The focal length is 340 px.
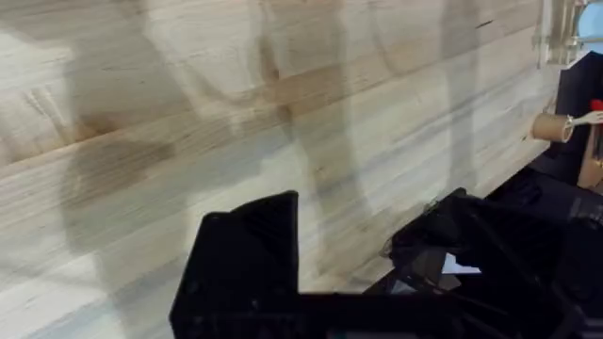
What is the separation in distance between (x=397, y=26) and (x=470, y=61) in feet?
0.652

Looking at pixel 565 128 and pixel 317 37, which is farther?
pixel 565 128

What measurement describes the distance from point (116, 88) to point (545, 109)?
3.025 ft

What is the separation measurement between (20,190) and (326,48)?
1.033 ft

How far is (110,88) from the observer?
274mm

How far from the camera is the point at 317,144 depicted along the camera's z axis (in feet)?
1.368

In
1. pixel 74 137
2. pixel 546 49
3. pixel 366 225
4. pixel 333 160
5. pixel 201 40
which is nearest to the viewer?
pixel 74 137

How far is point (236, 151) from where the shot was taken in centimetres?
35.5

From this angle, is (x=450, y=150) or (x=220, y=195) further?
(x=450, y=150)

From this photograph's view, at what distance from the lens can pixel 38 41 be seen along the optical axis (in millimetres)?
241

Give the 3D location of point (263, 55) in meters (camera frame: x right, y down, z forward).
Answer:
(-0.036, -0.119, 0.345)

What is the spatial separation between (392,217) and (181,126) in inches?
14.63

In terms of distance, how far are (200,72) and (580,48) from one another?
0.738 metres

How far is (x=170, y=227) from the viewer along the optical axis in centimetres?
33.4

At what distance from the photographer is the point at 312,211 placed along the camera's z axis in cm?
44.2

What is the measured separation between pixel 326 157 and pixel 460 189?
36.0 centimetres

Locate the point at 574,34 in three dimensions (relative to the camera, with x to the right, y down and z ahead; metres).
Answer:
(0.516, -0.260, 0.642)

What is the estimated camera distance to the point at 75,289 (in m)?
0.298

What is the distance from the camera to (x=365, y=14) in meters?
0.411

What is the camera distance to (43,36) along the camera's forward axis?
0.795ft

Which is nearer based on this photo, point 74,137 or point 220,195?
point 74,137

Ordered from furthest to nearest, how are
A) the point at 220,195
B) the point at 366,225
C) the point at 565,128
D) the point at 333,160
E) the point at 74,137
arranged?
the point at 565,128
the point at 366,225
the point at 333,160
the point at 220,195
the point at 74,137

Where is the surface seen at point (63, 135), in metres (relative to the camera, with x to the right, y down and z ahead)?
(-0.181, -0.029, 0.264)
